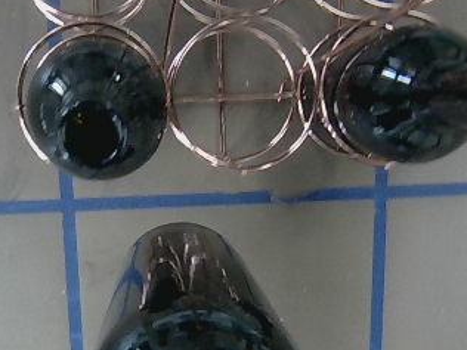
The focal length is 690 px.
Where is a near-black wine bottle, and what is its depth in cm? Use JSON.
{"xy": [95, 99], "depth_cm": 25.2}
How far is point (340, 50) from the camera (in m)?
0.39
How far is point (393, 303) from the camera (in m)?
0.54
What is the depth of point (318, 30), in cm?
49.1
